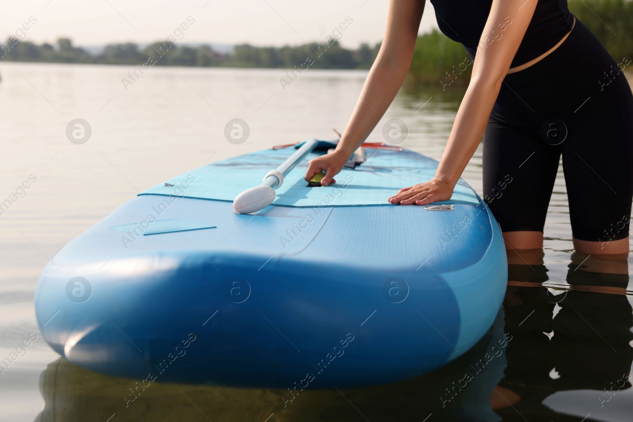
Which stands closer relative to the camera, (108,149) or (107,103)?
(108,149)

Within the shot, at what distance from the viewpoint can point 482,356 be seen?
4.84ft

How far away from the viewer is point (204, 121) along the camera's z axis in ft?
25.1

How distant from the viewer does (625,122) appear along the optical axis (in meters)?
1.75

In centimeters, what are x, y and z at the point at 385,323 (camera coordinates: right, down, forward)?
(14, 23, 110)

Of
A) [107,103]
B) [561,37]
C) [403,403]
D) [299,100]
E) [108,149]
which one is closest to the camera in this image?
[403,403]

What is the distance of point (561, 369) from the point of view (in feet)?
4.66

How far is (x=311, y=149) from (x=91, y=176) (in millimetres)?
2086

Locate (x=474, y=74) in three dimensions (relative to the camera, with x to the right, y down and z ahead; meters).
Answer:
(0.44, -0.38, 1.52)

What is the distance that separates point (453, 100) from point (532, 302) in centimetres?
1179

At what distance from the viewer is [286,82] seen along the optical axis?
146 inches

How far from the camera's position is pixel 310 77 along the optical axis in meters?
35.6

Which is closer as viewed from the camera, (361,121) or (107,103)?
(361,121)

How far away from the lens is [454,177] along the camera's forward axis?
1.54 meters

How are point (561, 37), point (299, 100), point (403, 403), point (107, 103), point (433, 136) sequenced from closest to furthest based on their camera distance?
point (403, 403) → point (561, 37) → point (433, 136) → point (107, 103) → point (299, 100)

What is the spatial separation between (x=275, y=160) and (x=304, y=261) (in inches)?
54.6

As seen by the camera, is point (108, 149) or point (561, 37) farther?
point (108, 149)

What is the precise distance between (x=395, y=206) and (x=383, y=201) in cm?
8

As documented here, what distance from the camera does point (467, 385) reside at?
52.3 inches

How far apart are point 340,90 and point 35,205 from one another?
602 inches

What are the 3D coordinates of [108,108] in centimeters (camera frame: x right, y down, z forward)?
(-356, -175, 928)

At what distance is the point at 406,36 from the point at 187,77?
2766 cm

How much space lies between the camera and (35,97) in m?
11.5
